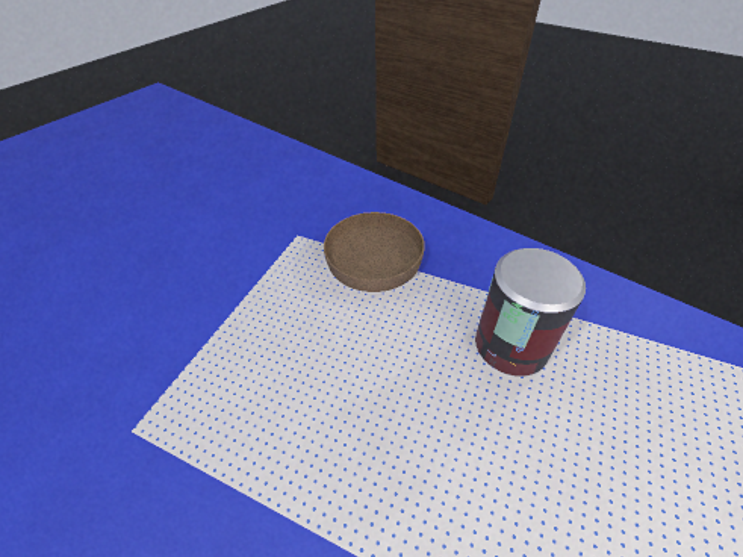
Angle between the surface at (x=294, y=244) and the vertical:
89°
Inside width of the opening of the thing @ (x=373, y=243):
12 cm
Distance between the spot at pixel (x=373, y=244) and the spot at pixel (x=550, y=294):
25 cm
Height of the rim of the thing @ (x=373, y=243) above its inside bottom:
2 cm
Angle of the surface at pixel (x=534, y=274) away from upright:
90°
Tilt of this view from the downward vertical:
43°
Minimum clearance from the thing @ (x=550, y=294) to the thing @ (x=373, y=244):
10 cm
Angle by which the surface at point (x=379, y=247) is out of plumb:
90°
